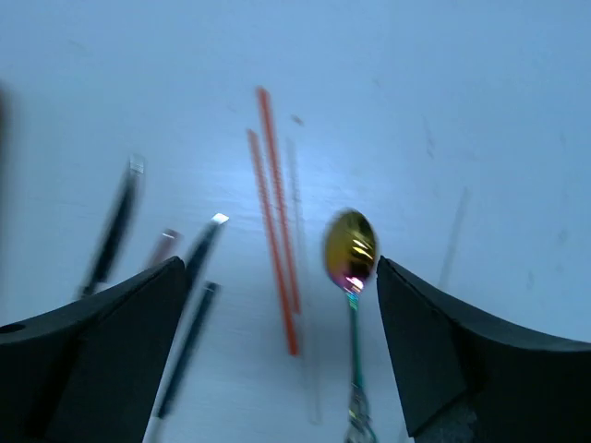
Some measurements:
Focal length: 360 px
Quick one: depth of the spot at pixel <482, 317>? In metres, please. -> 0.088 metres
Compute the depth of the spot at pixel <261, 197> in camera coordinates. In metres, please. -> 0.295 metres
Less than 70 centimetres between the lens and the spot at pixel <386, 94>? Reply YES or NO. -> YES
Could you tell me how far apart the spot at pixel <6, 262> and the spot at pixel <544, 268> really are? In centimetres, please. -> 44.4 centimetres
